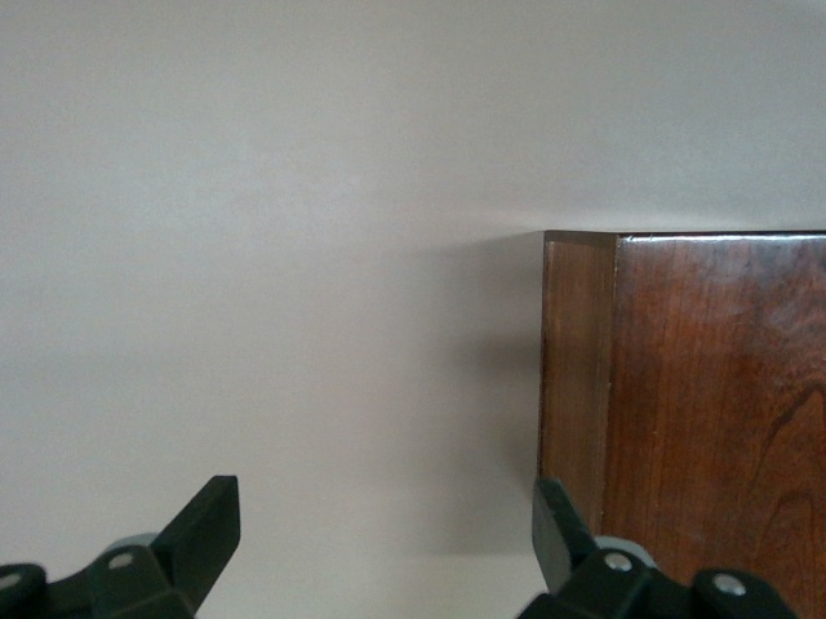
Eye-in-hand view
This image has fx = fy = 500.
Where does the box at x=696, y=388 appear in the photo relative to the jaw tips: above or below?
Above
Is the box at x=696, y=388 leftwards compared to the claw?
No
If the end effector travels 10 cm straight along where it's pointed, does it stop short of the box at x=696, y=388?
Yes
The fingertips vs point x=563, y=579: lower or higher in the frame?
Higher
